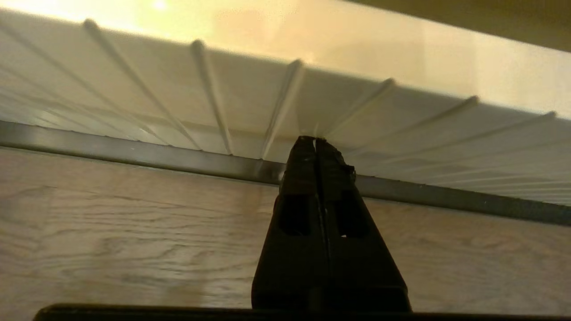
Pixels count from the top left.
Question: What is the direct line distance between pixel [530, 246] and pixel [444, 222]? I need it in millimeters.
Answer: 178 mm

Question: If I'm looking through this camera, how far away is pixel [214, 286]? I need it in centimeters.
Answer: 44.3 cm

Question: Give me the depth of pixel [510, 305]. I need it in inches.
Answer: 19.8 in

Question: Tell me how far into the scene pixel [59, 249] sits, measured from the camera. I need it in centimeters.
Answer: 42.2 cm

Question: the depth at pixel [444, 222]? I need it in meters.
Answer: 0.510 m

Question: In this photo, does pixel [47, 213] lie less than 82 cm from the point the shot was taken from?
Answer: Yep

